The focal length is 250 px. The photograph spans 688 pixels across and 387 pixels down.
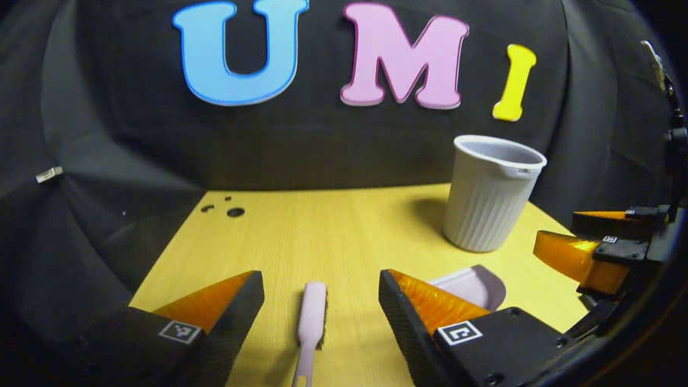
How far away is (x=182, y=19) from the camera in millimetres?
345

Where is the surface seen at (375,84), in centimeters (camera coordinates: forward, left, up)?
(57.1, -8.7, 31.6)

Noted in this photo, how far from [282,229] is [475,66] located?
769 millimetres

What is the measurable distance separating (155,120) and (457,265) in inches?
34.50

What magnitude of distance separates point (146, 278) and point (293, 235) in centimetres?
38.0

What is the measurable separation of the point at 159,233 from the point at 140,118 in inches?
15.45

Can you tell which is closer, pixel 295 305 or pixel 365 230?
pixel 295 305

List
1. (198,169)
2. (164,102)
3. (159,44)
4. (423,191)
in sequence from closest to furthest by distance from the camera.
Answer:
(159,44), (164,102), (198,169), (423,191)

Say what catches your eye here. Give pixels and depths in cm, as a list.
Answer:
- black cloth wall (139, 137): 52.2 cm
- small pale lilac plastic broom (307, 333): 30.8 cm
- pale lilac plastic dustpan (476, 283): 42.9 cm
- yellow wooden desk (330, 229): 63.0 cm

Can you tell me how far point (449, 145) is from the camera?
0.736m

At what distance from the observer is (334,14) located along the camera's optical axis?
43.2 centimetres

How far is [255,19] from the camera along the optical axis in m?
0.403

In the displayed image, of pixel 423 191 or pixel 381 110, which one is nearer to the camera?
pixel 381 110

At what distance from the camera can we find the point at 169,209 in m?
0.681

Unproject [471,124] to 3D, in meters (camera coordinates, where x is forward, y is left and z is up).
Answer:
(0.692, -0.420, 0.240)

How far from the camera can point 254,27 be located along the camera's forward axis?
0.416m

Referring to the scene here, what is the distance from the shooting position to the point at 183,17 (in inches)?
13.46

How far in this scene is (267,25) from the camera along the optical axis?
1.376 feet
